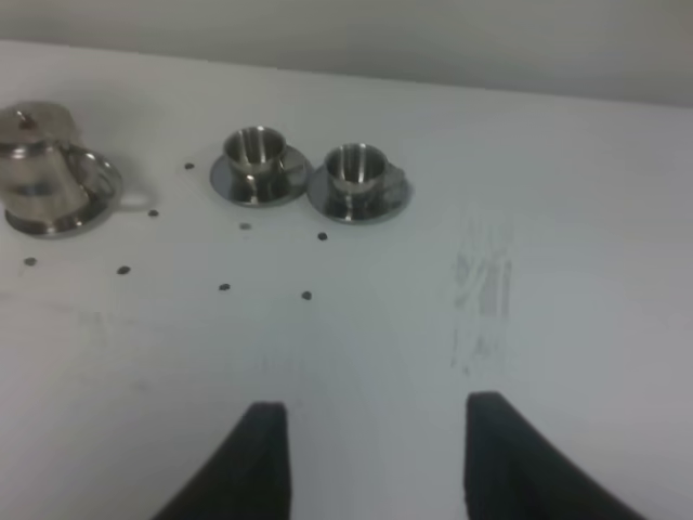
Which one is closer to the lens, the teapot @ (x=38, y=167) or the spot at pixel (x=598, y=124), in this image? The teapot @ (x=38, y=167).
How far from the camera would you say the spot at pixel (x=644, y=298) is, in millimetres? About 522 mm.
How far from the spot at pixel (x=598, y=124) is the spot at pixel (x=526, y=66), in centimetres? About 11.6 cm.
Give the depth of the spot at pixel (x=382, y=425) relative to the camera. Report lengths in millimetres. About 440 mm.
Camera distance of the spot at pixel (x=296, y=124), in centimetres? About 69.7 cm.
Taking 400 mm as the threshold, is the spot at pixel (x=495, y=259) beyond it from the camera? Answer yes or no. Yes.
